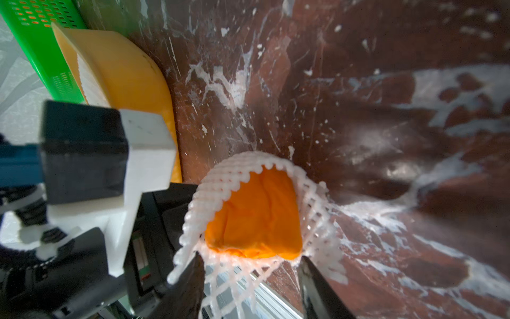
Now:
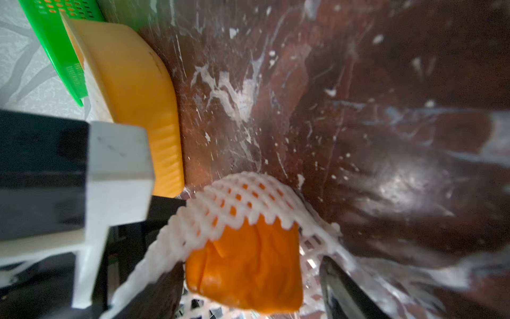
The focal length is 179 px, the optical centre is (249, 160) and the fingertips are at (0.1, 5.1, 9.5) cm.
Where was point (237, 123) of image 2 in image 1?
[233, 110]
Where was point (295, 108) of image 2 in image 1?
[282, 89]
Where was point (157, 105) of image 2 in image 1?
[155, 104]
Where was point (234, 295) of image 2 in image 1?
[252, 238]
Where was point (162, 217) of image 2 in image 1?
[176, 198]
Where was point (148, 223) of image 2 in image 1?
[163, 205]
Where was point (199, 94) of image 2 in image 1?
[194, 89]
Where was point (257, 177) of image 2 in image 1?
[254, 154]
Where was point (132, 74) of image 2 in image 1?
[130, 76]
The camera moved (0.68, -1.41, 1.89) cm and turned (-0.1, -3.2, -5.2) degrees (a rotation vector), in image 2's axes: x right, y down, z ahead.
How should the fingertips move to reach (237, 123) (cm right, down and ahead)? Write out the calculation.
Match in image 1: (233, 110)
Lens distortion: small, but non-square pixels can throw off triangulation
Depth: about 13.2 cm
Right of the camera: about -0.8 cm
Down from the camera: about -2.5 cm
Offset = (right, down, depth) - fingertips = (-0.8, -2.5, 13.2) - (0.1, 5.1, 9.5) = (-0.9, -7.6, 3.7) cm
Between the fingers? no
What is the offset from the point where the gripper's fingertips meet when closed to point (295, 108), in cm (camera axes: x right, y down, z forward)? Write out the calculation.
Match in image 1: (282, 89)
Lens distortion: small, but non-square pixels can throw off triangulation
Depth: about 9.1 cm
Right of the camera = (x - centre x) * depth / focal length = (295 - 249) * 9.1 / 179 = 2.3 cm
Down from the camera = (y - centre y) * depth / focal length = (108 - 160) * 9.1 / 179 = -2.6 cm
Offset = (right, down, depth) - fingertips = (2.3, -2.6, 9.1) - (0.1, 5.1, 9.5) = (2.2, -7.7, -0.4) cm
Between the fingers? no
